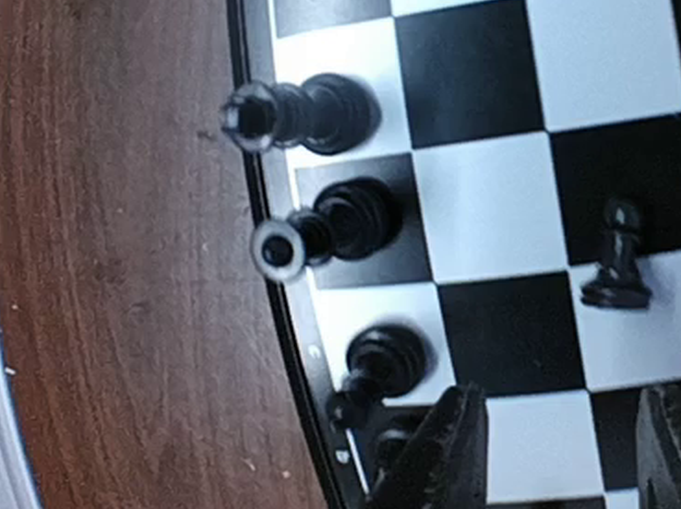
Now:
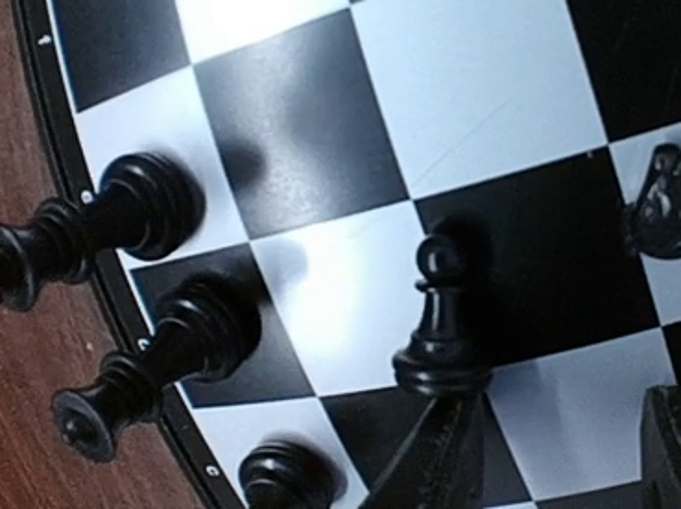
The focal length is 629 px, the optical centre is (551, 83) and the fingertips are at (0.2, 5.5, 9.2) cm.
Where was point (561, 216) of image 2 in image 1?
[648, 155]
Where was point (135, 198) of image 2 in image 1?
[335, 101]
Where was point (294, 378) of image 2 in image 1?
[419, 267]
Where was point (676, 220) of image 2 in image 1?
out of view
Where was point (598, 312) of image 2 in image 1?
[664, 229]
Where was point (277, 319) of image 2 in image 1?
[418, 216]
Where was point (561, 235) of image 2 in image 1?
[647, 168]
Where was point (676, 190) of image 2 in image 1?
out of view
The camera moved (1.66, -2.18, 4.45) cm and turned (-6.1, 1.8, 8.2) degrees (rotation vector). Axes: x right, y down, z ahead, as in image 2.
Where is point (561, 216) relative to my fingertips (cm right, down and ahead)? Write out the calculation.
In image 1: (648, 155)
Lens distortion: small
Corrected for the turn = (648, 155) rotated by (6.1, -1.8, -8.2) degrees = (632, 75)
Parallax in y = 75 - 216 = -141 px
Pixels from centre = 75 - 83 = -8 px
Depth = (focal length * move down - pixels from centre * move ahead) / parallax = (629 * (-2.18) - (-8) * 4.45) / (-141) = (-1371.22 - (-35.6)) / (-141) = -1335.62 / (-141) = 9.5 cm
Right of the camera = (x - centre x) * depth / focal length = (561 - 551) * 9.5 / 629 = 0.2 cm
Down from the camera = (y - centre y) * depth / focal length = (216 - 83) * 9.5 / 629 = 2.0 cm
Offset = (right, down, depth) - fingertips = (0.2, 2.0, 9.5) - (0.2, 5.5, 9.2) = (0.0, -3.5, 0.3) cm
Is that point where the fingertips would close? no
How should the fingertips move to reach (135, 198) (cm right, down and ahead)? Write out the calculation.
In image 1: (335, 101)
Lens distortion: too large to triangulate
Depth: about 8.7 cm
Right of the camera: about -6.9 cm
Down from the camera: about 1.9 cm
Offset = (right, down, depth) - fingertips = (-6.9, 1.9, 8.7) - (0.2, 5.5, 9.2) = (-7.1, -3.6, -0.5) cm
Is that point where the fingertips would close? no
